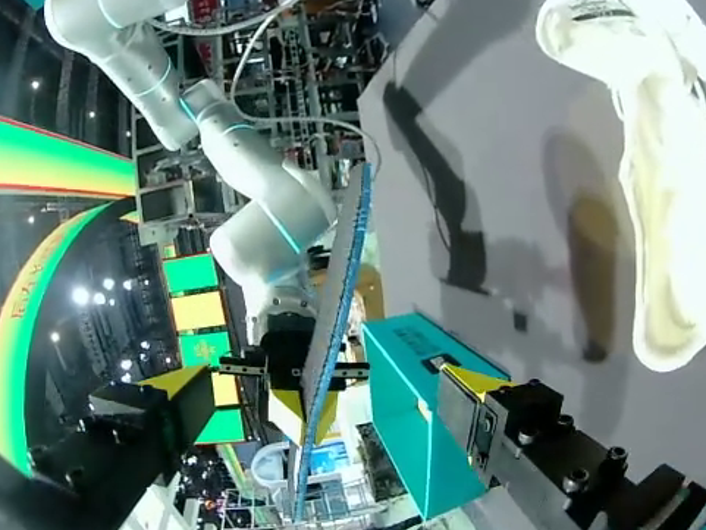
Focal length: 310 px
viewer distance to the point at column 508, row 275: 39.8 cm
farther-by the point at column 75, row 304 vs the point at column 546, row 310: 342.2 cm
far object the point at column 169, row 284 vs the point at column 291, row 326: the point at column 169, row 284
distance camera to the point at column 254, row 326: 33.4 cm
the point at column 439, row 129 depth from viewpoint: 49.7 cm
